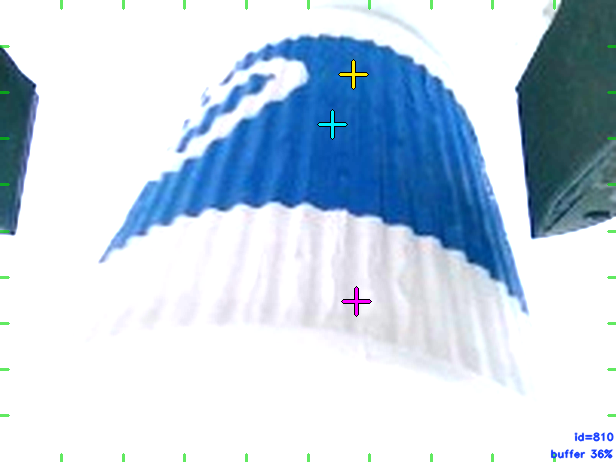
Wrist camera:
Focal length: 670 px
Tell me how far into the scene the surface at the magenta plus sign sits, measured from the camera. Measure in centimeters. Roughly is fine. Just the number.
7

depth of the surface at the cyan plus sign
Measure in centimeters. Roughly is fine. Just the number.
9

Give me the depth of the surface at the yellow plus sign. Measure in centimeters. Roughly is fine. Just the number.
11

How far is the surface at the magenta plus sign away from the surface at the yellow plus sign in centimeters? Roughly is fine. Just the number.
5

